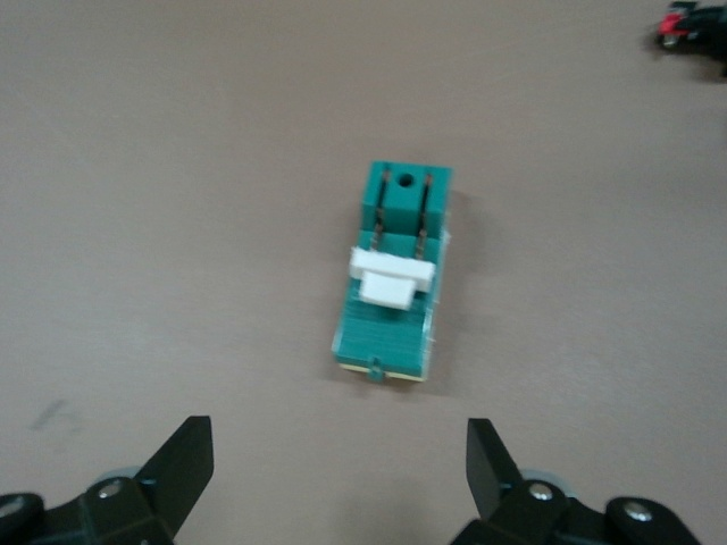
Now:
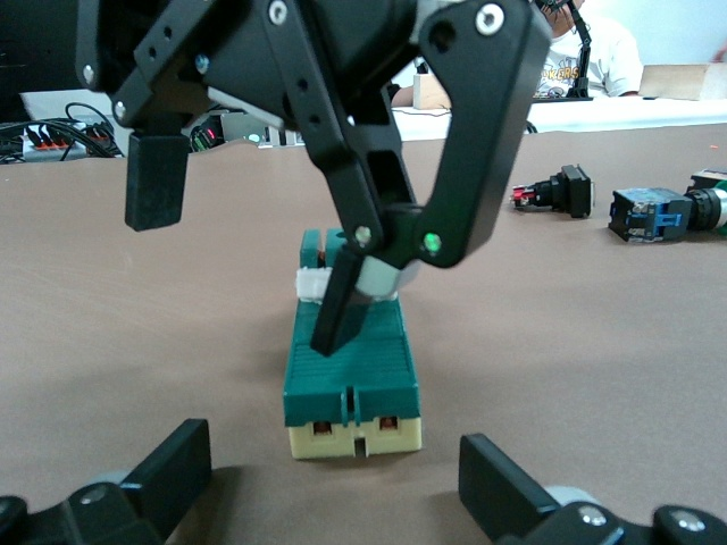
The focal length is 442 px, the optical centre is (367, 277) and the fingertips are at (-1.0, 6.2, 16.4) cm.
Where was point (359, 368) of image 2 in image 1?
[386, 340]
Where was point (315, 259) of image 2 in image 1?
[373, 219]
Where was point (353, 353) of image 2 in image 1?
[387, 321]
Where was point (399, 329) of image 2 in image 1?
[425, 306]
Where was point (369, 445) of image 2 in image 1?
[389, 375]
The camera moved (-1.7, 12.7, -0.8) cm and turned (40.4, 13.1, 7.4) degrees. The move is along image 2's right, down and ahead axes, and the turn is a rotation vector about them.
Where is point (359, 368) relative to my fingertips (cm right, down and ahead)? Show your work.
In image 1: (386, 340)
Lens distortion: small
Without the rotation = (386, 340) rotated by (-40.4, -13.1, -7.4) degrees = (303, 787)
Parallax in y = 787 − 368 = 419 px
Pixels from centre = 787 − 277 = 510 px
Depth = (focal length × move down − pixels from centre × move ahead) / parallax = (442 × 12.7 − 510 × (-0.8)) / 419 = (5613.4 − (-408)) / 419 = 6021.4 / 419 = 14.4 cm
Right of the camera = (x − centre x) × depth / focal length = (359 − 367) × 14.4 / 442 = -0.3 cm
Down from the camera = (y − centre y) × depth / focal length = (368 − 277) × 14.4 / 442 = 3.0 cm
Offset = (right, down, depth) − fingertips = (-0.3, 3.0, 14.4) − (-1.0, 6.2, 16.4) = (0.7, -3.2, -2.0) cm
Between the fingers? no
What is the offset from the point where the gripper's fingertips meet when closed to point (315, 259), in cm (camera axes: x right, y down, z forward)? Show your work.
In image 1: (373, 219)
Lens distortion: small
Without the rotation = (373, 219) rotated by (-40.4, -13.1, -7.4) degrees = (272, 575)
Parallax in y = 575 − 259 = 316 px
Pixels from centre = 575 − 277 = 298 px
Depth = (focal length × move down − pixels from centre × move ahead) / parallax = (442 × 12.7 − 298 × (-0.8)) / 316 = (5613.4 − (-238.4)) / 316 = 5851.8 / 316 = 18.5 cm
Right of the camera = (x − centre x) × depth / focal length = (315 − 367) × 18.5 / 442 = -2.2 cm
Down from the camera = (y − centre y) × depth / focal length = (259 − 277) × 18.5 / 442 = -0.8 cm
Offset = (right, down, depth) − fingertips = (-2.2, -0.8, 18.5) − (-1.0, 6.2, 16.4) = (-1.2, -7.0, 2.1) cm
Between the fingers? no
